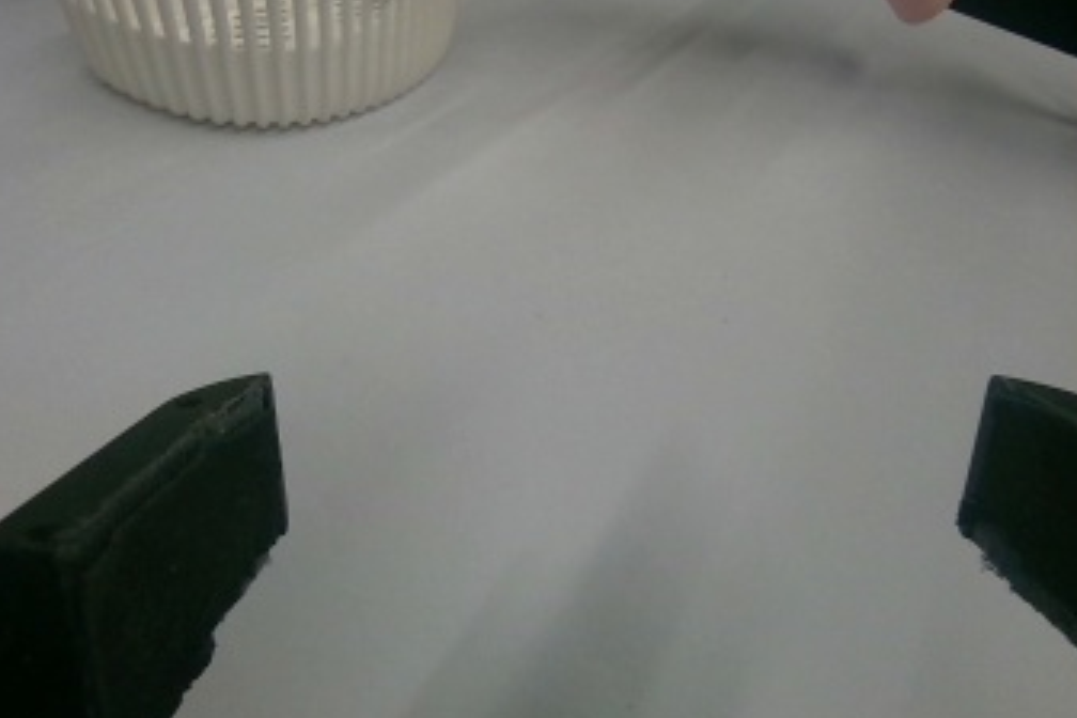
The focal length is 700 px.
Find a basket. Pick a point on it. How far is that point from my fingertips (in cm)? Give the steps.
Where the fingertips would meet: at (620, 399), depth ≈ 11.4 cm
Basket: at (242, 46), depth ≈ 22.0 cm
Forward = object depth − fingertip depth = 22.0 − 11.4 = 10.6 cm
Right of the fingertips ≈ -11.1 cm
Down from the fingertips ≈ -10.5 cm
Total distance = √(forward² + right² + down²) = √(10.6² + (-11.1)² + (-10.5)²) = 18.6 cm
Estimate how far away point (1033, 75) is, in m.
0.431
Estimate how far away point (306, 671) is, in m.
0.138
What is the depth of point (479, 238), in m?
0.234
